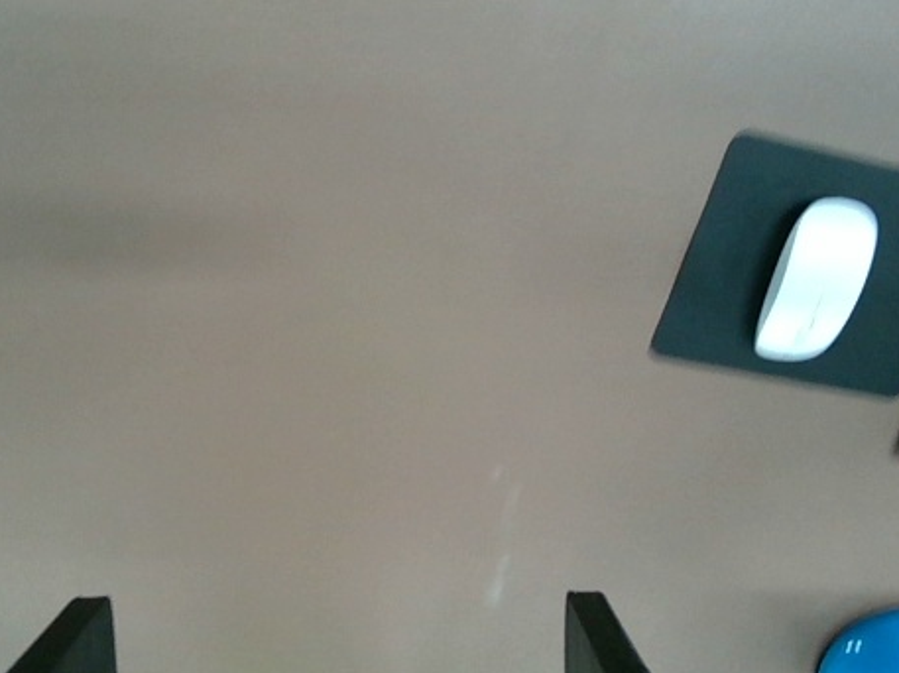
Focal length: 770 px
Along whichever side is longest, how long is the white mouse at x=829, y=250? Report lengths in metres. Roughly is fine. Around 0.11 metres long.
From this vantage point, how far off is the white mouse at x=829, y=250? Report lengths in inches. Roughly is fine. The white mouse at x=829, y=250 sits about 19 inches away.
